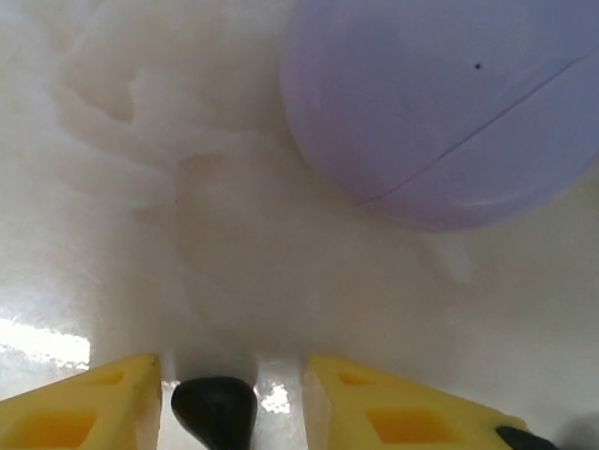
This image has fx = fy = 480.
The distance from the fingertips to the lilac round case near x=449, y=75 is 6.6cm.
